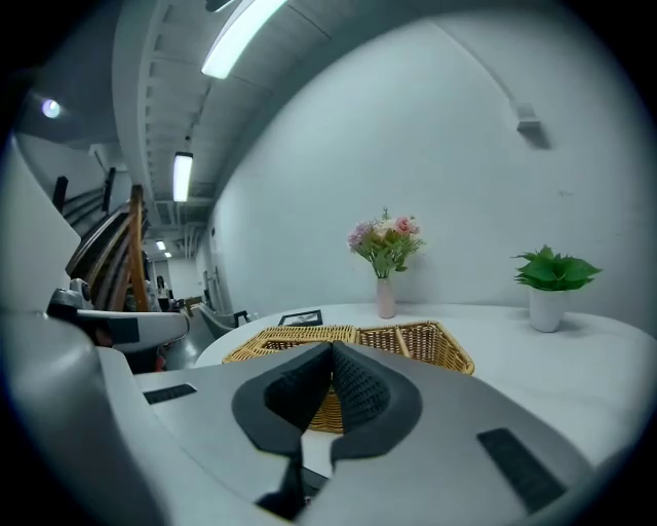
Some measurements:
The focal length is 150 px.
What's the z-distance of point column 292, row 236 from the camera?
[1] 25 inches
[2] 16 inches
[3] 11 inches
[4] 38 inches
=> 4
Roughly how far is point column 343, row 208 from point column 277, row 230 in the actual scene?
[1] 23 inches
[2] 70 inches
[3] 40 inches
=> 1
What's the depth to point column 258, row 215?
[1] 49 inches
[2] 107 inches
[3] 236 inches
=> 1
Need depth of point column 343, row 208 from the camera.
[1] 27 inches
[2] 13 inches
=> 1
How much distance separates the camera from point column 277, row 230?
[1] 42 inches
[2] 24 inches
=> 1
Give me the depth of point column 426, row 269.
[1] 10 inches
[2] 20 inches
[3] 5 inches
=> 2
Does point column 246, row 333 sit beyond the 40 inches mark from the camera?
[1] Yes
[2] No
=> 2
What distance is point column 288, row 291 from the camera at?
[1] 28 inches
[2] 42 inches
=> 2
